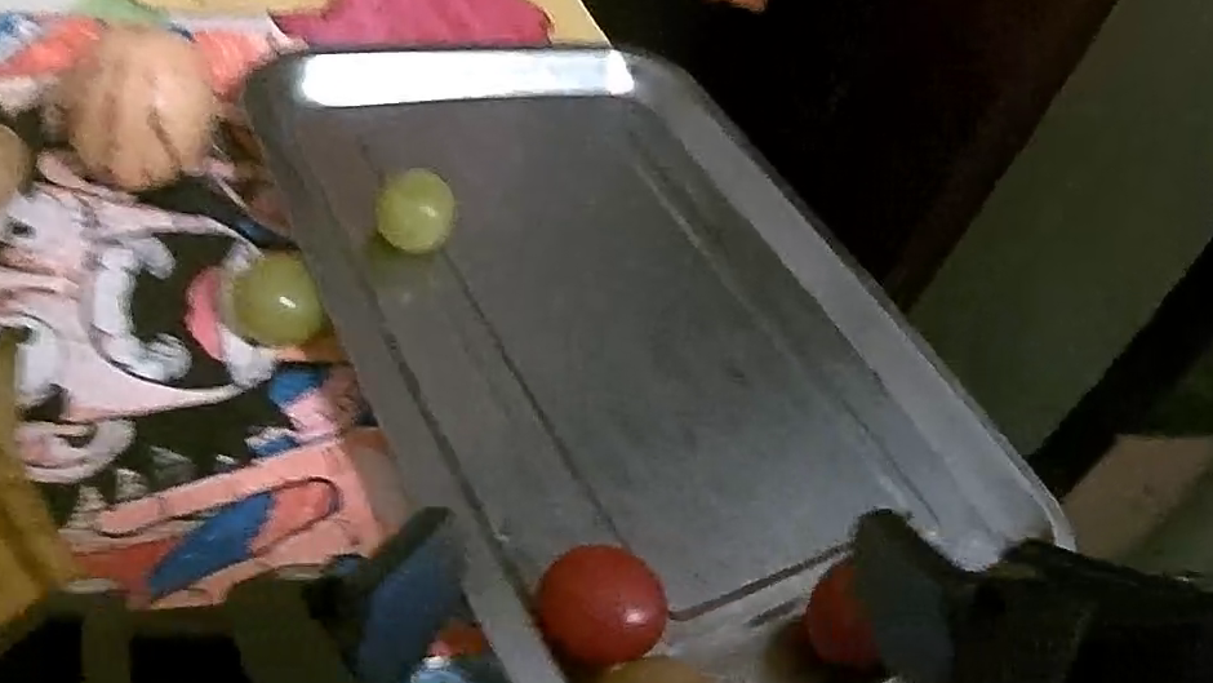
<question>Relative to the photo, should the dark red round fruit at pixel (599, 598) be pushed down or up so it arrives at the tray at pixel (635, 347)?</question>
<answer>up</answer>
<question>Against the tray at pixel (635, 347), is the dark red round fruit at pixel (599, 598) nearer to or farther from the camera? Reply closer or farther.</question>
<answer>closer</answer>
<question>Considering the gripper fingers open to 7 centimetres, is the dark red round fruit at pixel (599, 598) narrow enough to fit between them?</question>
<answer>Yes</answer>
